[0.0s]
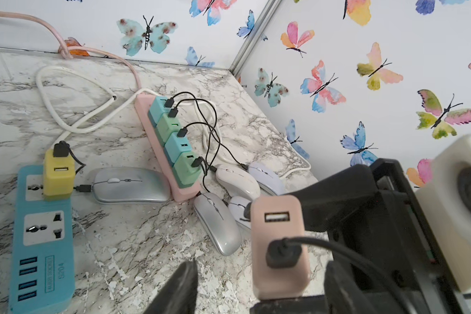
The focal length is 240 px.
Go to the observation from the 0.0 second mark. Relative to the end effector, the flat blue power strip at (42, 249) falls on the left.
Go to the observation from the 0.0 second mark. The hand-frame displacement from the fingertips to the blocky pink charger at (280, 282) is 1.0 cm right, 1.6 cm down and 0.6 cm forward.
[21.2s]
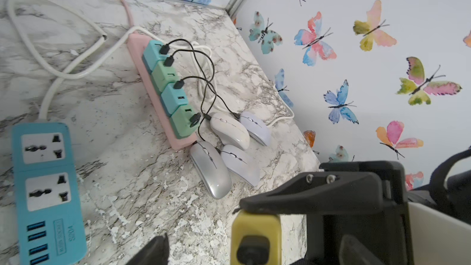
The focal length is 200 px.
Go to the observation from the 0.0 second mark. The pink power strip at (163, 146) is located 37.8 cm from the end effector's fingertips.
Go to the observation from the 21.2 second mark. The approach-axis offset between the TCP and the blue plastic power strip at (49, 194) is 10.5 cm.
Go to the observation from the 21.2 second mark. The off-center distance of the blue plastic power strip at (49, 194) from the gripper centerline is 22.3 cm left.
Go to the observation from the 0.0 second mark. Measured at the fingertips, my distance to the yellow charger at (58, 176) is 27.8 cm.
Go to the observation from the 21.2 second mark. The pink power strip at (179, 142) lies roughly 29.1 cm from the fingertips.
